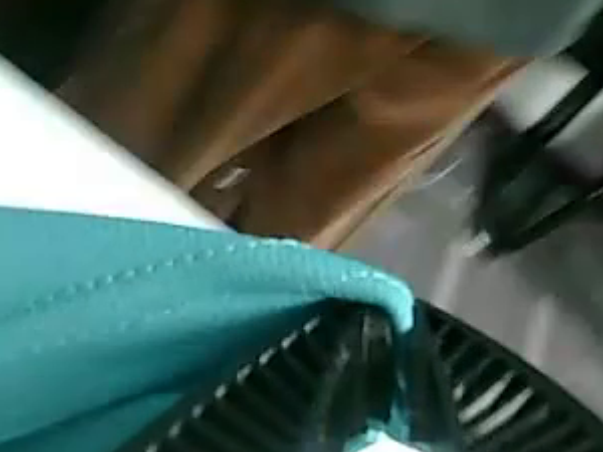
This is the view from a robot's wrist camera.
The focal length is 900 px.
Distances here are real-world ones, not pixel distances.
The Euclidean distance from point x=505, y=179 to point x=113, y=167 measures 1.63 meters.
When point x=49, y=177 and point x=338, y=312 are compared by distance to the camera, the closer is point x=338, y=312.
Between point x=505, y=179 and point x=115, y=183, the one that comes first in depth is point x=115, y=183.
